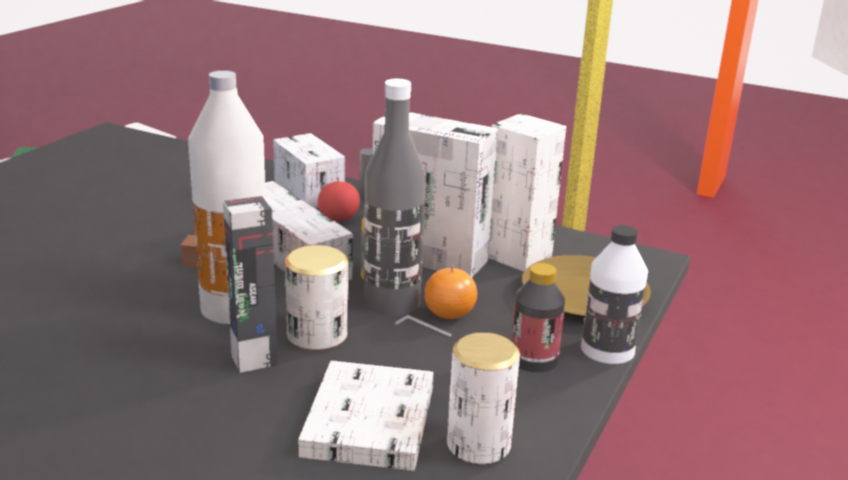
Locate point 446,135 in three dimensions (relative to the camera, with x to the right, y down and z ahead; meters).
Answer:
(0.030, -0.139, 1.254)

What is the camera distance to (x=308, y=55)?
5.661 metres

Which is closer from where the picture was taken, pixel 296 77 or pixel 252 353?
pixel 252 353

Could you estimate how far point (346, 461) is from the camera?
954 millimetres

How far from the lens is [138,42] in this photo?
5782mm

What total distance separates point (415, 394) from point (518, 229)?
15.08 inches

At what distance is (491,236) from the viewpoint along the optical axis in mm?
1368

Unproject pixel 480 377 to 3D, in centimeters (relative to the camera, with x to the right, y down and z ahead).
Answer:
(5.5, 13.3, 91.1)

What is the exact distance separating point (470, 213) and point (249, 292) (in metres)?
0.358

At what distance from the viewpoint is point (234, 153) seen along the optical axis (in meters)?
1.094

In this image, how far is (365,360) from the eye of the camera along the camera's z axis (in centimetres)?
112.7

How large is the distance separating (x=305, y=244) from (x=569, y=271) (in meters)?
0.378

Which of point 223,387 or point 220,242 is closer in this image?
point 223,387

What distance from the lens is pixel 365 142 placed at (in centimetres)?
432.5

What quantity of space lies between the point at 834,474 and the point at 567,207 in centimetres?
130.6

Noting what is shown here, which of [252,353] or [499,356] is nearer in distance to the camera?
[499,356]

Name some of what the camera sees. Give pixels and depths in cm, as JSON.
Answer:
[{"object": "bottle", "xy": [615, 299], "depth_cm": 110.4}]

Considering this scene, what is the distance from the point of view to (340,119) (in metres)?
4.607
